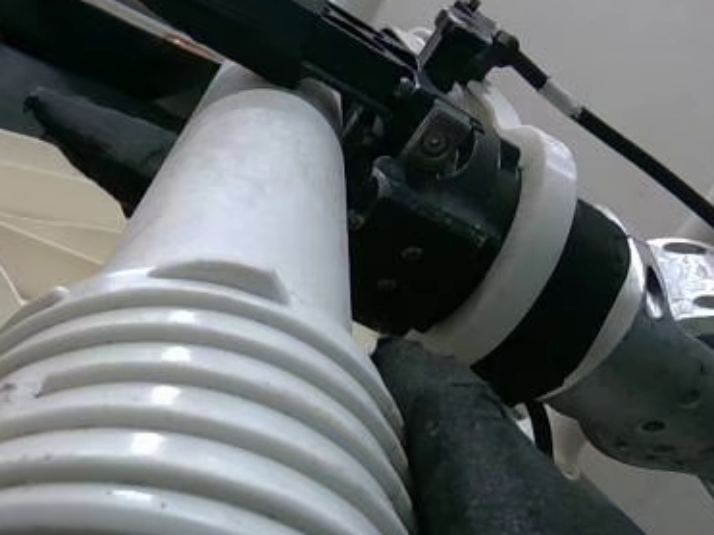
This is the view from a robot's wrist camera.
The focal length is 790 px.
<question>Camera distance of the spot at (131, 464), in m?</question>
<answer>0.060 m.</answer>
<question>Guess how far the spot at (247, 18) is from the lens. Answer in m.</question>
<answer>0.158 m.</answer>
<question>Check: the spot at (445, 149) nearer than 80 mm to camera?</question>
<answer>No.</answer>
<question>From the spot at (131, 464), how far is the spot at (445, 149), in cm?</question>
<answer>12.6 cm.</answer>
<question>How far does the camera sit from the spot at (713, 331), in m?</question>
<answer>0.210 m.</answer>
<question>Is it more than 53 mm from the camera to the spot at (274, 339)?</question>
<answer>Yes.</answer>
